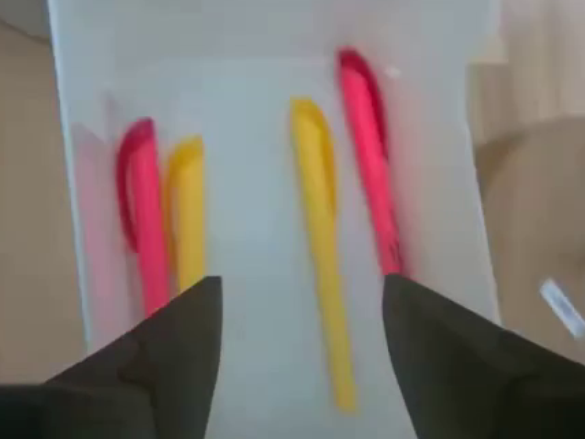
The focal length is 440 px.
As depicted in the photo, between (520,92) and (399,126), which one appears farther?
(520,92)

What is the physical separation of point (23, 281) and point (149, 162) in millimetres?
68

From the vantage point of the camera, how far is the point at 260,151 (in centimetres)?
19.9

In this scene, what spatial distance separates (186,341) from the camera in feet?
0.226

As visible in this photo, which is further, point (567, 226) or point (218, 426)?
point (567, 226)

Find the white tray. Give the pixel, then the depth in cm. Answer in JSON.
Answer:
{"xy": [268, 131], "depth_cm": 20.1}

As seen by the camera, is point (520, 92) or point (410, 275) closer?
point (410, 275)

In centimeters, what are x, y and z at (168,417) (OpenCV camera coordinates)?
(-1.7, 2.8, 6.1)

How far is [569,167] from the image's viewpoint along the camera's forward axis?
214mm

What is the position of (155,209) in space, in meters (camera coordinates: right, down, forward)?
(-0.056, -0.004, 0.176)

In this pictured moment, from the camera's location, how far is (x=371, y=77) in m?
0.208

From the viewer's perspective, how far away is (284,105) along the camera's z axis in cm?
20.4

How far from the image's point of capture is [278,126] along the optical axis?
0.665 ft

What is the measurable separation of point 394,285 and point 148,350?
5.8cm

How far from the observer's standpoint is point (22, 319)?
0.167m

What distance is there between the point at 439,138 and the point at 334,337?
95 millimetres

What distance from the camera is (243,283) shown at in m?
0.193

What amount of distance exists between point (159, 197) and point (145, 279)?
33 millimetres
